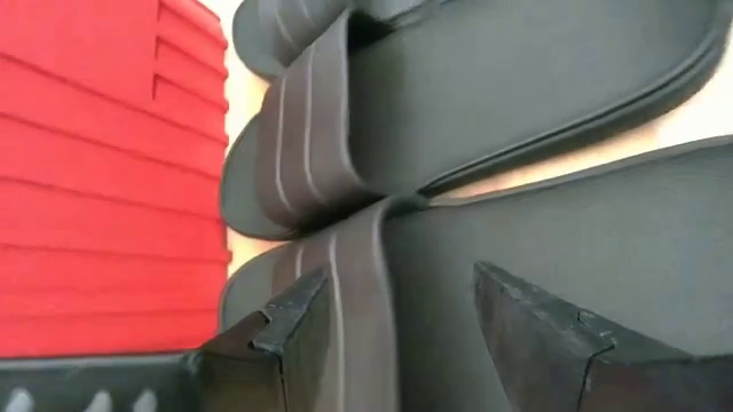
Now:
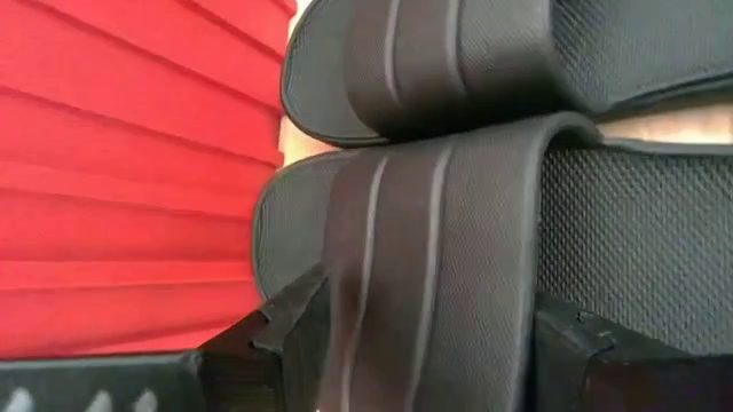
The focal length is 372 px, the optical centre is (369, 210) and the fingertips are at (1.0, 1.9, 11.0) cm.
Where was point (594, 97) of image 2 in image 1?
[404, 189]
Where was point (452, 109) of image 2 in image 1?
[321, 207]
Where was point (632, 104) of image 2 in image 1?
[429, 188]
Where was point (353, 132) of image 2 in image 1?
[274, 230]
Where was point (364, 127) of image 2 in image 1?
[279, 226]
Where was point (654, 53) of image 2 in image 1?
[433, 159]
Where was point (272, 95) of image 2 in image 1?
[215, 211]
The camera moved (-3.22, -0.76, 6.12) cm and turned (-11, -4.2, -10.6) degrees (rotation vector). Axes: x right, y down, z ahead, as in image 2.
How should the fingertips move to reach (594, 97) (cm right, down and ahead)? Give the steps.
Match in image 1: (404, 189)
Lens distortion: small
With the camera's turn undone = (404, 189) rotated by (11, 4.2, 10.6) degrees = (443, 125)
Parallax in x = 443 - 594 = -151 px
Pixels from centre = 443 - 369 = 74 px
Depth = (focal length × move right - pixels from centre × move ahead) / parallax = (372 × (-3.22) - 74 × 6.12) / (-151) = (-1197.84 - 452.88) / (-151) = -1650.72 / (-151) = 10.9 cm
Right of the camera = (x - centre x) × depth / focal length = (594 - 369) × 10.9 / 372 = 6.6 cm
Down from the camera = (y - centre y) × depth / focal length = (97 - 210) × 10.9 / 372 = -3.3 cm
From the fingertips = (right, down, depth) - fingertips = (6.6, -3.3, 10.9) - (1.0, 1.9, 11.0) = (5.6, -5.2, -0.1) cm
Is that point where the fingertips would close? no
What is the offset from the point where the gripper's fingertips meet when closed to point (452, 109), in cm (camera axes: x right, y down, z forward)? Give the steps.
Match in image 1: (321, 207)
Lens distortion: small
With the camera's turn undone = (321, 207) rotated by (11, 4.2, 10.6) degrees = (356, 129)
Parallax in x = 356 - 452 = -96 px
Pixels from centre = 356 - 369 = -13 px
Depth = (focal length × move right - pixels from centre × move ahead) / parallax = (372 × (-3.22) - (-13) × 6.12) / (-96) = (-1197.84 - (-79.56)) / (-96) = -1118.28 / (-96) = 11.6 cm
Right of the camera = (x - centre x) × depth / focal length = (452 - 369) × 11.6 / 372 = 2.6 cm
Down from the camera = (y - centre y) × depth / focal length = (109 - 210) × 11.6 / 372 = -3.1 cm
From the fingertips = (right, down, depth) - fingertips = (2.6, -3.1, 11.6) - (1.0, 1.9, 11.0) = (1.6, -5.0, 0.6) cm
Is that point where the fingertips would close? no
